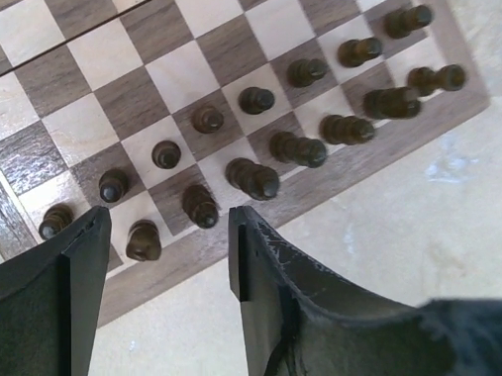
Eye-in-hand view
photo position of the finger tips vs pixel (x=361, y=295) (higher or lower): higher
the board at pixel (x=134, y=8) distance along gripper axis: 12 cm
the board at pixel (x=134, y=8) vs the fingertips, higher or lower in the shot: higher
